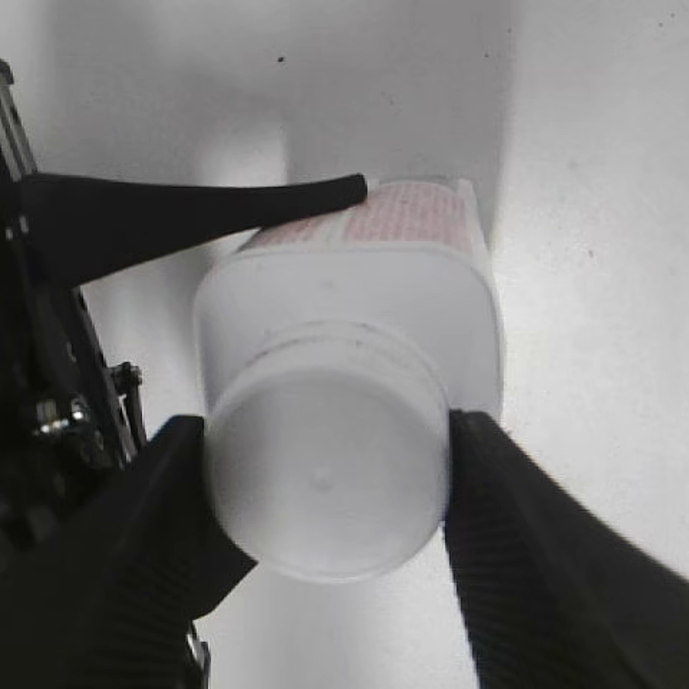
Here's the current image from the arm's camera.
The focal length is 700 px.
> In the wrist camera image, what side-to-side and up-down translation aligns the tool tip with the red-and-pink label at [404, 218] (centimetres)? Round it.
right 2; up 3
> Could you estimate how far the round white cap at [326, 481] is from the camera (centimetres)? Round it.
11
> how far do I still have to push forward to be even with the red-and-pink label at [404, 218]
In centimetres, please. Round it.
3
